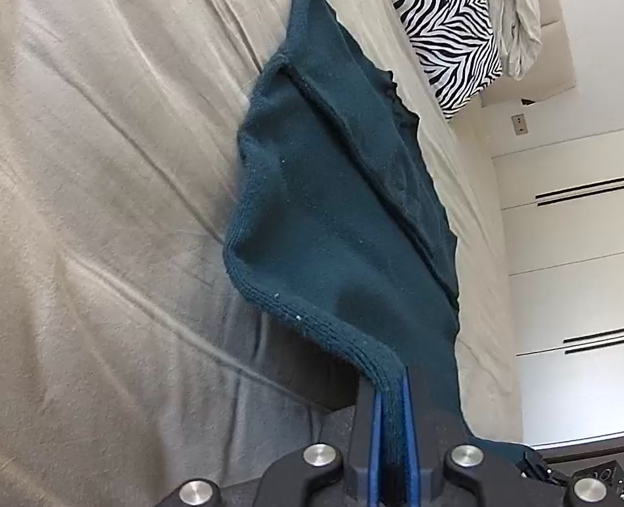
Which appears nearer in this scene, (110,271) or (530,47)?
(110,271)

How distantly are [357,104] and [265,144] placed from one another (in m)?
0.176

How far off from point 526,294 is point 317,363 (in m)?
2.078

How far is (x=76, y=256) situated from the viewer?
0.470ft

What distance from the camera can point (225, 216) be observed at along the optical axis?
0.228 m

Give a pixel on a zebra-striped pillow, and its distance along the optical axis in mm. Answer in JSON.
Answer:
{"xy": [440, 7], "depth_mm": 807}

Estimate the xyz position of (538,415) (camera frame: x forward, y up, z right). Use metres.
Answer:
(1.621, -0.798, 1.083)

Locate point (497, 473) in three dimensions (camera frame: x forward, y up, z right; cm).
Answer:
(6.5, -4.4, 3.5)

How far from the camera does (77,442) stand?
4.67 inches

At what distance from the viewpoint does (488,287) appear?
3.061 feet

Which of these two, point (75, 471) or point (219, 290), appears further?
point (219, 290)

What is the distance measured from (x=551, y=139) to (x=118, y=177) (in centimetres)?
288.9

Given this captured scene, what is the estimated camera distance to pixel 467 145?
115.8 centimetres

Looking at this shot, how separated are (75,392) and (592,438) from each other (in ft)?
6.706

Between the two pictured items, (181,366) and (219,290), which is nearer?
(181,366)

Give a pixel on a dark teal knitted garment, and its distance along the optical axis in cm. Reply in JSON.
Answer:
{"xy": [335, 210], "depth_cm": 34.1}

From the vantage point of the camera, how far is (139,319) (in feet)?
0.538

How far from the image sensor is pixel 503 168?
8.281ft

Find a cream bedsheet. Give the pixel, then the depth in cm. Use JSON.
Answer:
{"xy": [58, 112], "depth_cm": 14.0}

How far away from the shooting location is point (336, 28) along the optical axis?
0.391 metres
